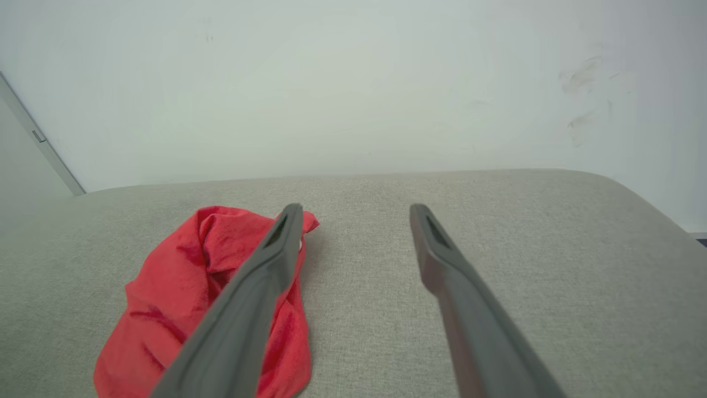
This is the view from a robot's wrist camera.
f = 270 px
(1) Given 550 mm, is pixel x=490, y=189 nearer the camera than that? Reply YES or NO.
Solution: YES
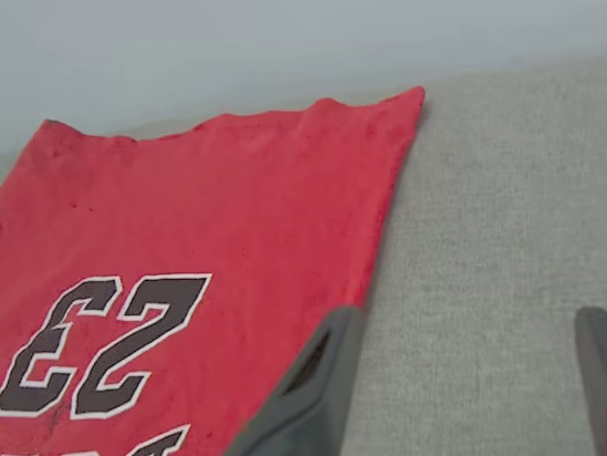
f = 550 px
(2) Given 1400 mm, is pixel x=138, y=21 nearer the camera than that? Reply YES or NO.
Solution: YES
